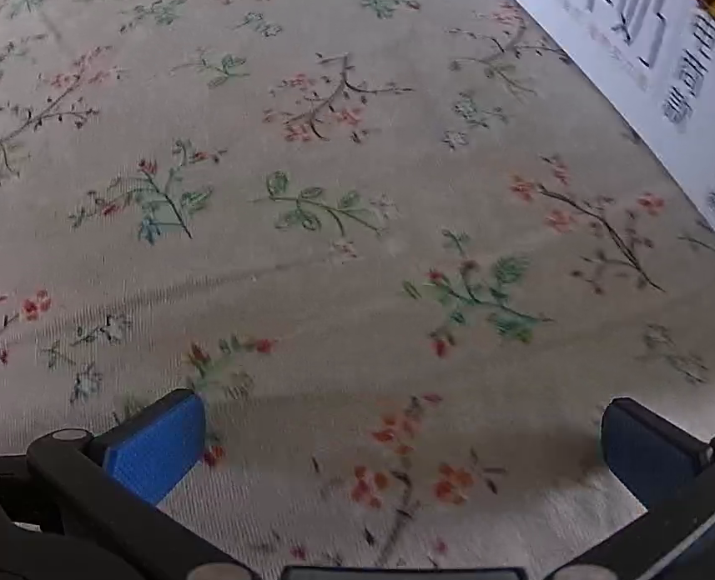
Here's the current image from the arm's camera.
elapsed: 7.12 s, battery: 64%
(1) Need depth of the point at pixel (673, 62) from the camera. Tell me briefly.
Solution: Somewhere near 17.4 cm.
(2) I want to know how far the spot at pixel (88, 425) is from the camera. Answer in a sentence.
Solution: The spot at pixel (88, 425) sits about 15.4 cm away.
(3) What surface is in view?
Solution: A floral-patterned cloth
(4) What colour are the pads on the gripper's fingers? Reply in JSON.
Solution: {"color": "blue"}
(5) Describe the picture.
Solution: A gripper with two open fingers is over a beige fabric printed with flowers and leafy sprigs, with part of a white printed item at the top right.
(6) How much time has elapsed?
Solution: 7.12 s
